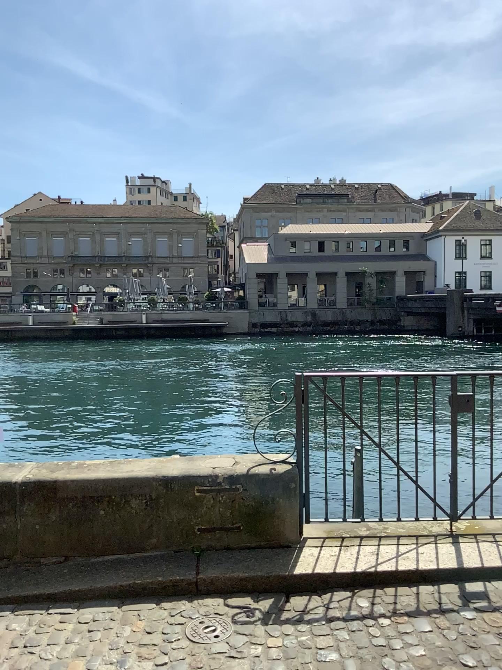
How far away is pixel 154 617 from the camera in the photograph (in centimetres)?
279

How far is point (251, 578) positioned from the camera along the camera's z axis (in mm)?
3074

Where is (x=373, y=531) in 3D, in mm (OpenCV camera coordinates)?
(787, 1279, 3596)

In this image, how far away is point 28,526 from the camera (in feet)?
11.0

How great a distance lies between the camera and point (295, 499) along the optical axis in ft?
11.4

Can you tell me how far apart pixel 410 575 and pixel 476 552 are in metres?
0.46

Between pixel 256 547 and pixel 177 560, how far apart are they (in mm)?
481

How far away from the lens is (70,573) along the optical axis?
3.20 metres

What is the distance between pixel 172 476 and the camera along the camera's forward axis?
3.42 metres

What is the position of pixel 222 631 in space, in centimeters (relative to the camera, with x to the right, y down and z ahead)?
(-14, 141, 263)

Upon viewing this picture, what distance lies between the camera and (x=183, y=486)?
342cm

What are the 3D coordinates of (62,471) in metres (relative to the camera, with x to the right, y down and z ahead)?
(-1.16, 0.84, 3.40)

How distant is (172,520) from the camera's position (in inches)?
134

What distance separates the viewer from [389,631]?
8.53 ft
